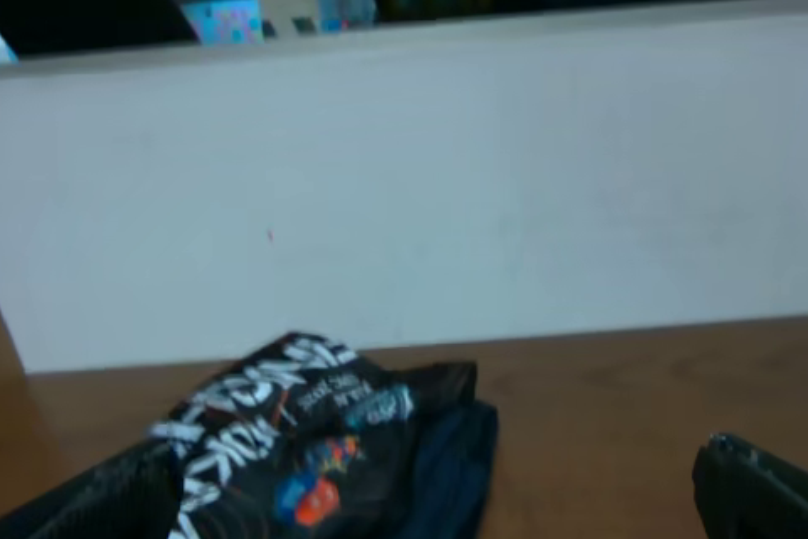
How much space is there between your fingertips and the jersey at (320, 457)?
roughly 30.5 centimetres
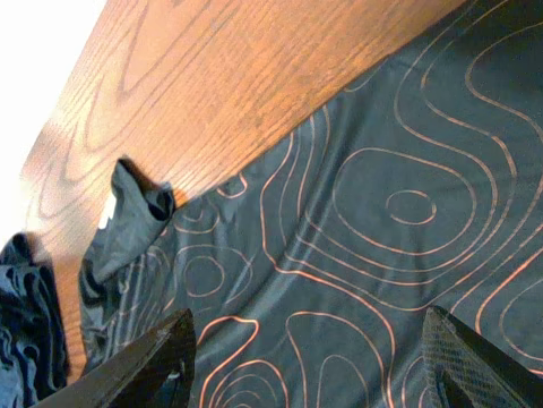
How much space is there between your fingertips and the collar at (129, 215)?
roughly 35.6 centimetres
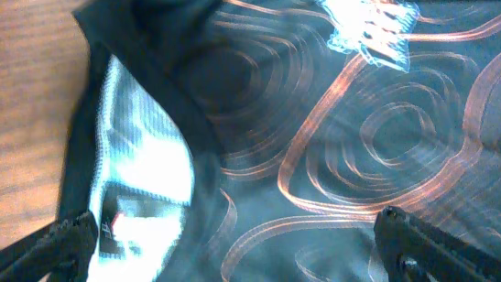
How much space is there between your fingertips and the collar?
roughly 8.1 centimetres
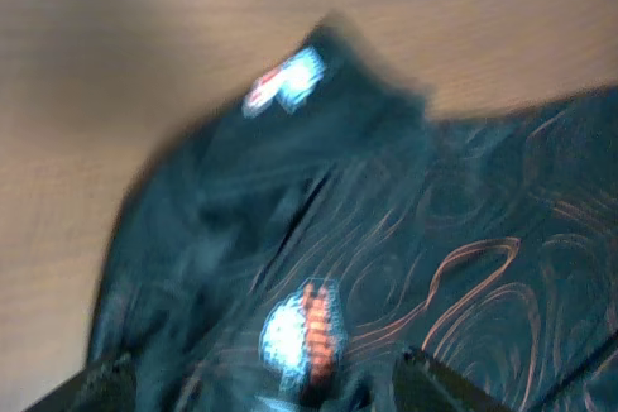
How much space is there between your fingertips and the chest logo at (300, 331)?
roughly 20.4 centimetres
